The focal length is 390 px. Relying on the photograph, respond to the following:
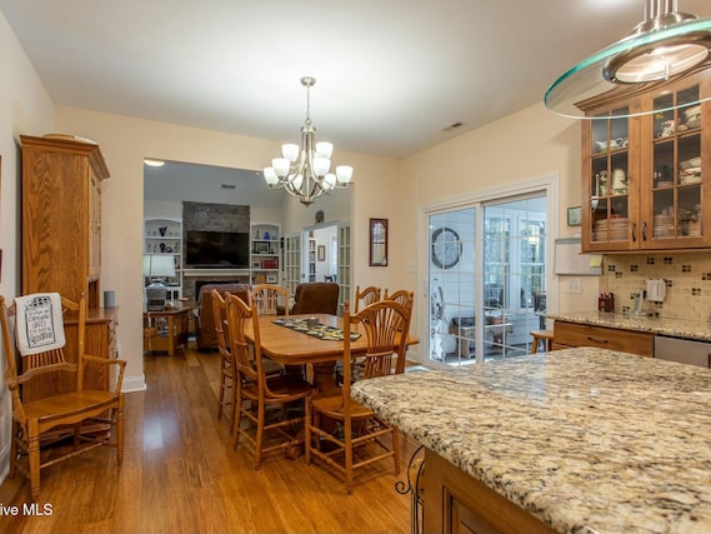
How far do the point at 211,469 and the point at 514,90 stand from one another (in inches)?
138

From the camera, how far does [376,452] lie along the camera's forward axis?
2.59 metres

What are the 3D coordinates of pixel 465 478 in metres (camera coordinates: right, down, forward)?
(0.21, 0.41, 0.78)

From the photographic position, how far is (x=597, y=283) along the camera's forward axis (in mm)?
3095

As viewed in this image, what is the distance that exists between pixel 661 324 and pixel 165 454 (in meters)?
3.10

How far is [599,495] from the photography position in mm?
578

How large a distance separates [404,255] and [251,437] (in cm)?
317

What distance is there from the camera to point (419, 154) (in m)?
4.93

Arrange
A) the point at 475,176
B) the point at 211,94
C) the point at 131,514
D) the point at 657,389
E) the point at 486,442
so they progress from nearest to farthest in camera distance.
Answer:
the point at 486,442 → the point at 657,389 → the point at 131,514 → the point at 211,94 → the point at 475,176

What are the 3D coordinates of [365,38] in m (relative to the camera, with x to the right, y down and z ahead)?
(0.06, -1.43, 2.46)

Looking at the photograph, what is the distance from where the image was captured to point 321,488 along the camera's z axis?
7.09 ft

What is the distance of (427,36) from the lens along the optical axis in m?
2.48

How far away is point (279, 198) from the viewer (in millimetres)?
8993

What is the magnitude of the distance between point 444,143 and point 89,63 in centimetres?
342

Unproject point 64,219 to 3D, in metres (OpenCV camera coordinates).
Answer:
(-1.99, -0.32, 2.61)

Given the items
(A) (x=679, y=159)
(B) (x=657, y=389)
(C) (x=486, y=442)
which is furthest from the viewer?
(A) (x=679, y=159)

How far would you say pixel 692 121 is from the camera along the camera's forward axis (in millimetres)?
2336

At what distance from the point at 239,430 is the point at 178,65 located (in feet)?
8.44

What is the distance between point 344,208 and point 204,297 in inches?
99.0

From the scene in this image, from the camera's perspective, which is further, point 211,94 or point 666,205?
point 211,94

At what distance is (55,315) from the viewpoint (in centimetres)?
234

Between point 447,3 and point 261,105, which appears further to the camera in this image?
point 261,105

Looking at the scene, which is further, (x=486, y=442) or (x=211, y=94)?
(x=211, y=94)
